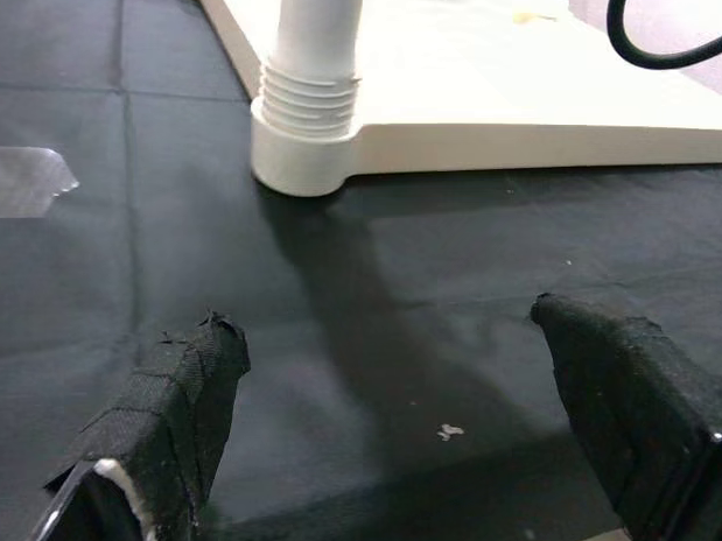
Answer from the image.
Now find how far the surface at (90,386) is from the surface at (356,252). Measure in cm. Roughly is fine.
14 cm
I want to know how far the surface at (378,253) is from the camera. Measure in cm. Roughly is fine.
27 cm
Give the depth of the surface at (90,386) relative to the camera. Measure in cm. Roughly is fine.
17 cm
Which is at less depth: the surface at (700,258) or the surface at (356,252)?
the surface at (356,252)
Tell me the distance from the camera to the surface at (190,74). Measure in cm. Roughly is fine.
37 cm
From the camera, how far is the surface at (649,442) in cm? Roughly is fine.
7 cm
